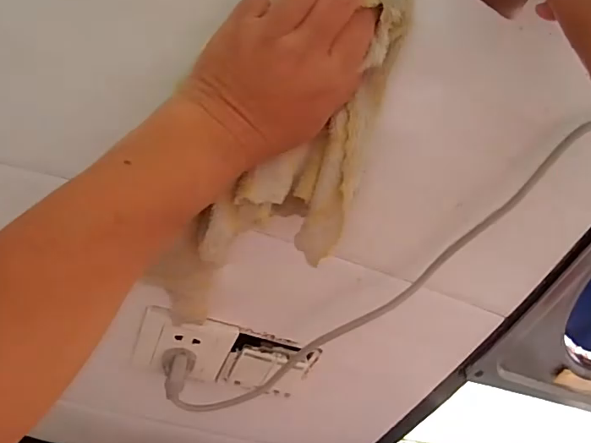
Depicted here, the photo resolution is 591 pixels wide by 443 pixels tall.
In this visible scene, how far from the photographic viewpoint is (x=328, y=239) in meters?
0.349

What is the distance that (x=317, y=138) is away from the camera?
0.328 m

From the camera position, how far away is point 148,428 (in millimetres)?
591

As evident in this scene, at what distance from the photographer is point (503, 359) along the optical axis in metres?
0.502

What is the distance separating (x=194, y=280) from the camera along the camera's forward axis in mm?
386

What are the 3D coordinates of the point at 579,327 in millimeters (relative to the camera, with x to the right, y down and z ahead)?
(333, 105, 535)

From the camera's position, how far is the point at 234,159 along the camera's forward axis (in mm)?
271

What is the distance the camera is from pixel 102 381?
22.54 inches

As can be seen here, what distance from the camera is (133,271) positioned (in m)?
0.236

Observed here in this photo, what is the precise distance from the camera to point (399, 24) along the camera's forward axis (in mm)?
283

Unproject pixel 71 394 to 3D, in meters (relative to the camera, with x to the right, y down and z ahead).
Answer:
(-0.277, 0.206, 0.574)
